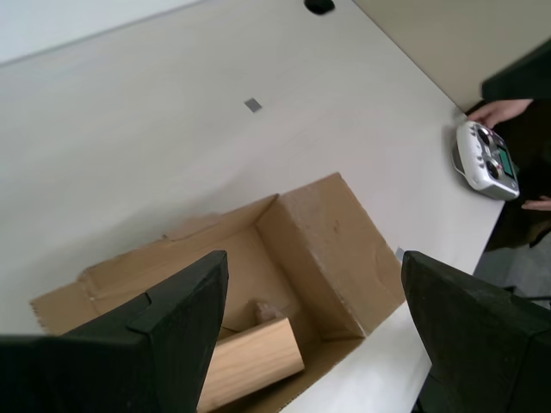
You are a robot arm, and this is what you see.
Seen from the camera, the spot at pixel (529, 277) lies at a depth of 191 centimeters.
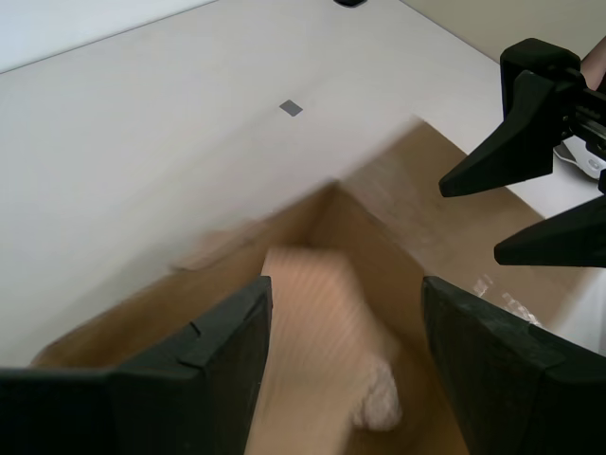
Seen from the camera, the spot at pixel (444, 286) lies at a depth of 10 centimeters.
